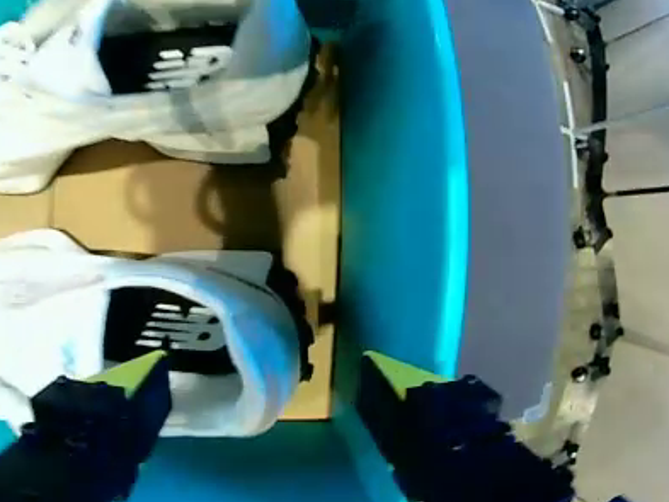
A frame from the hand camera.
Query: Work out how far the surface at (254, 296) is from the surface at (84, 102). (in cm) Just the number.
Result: 11.7
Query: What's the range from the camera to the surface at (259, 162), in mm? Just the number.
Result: 222
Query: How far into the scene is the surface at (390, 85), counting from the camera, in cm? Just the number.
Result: 15.5
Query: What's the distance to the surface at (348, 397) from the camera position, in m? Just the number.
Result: 0.218
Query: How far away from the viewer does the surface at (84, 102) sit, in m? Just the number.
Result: 0.115
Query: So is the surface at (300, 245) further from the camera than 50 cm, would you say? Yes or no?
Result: no
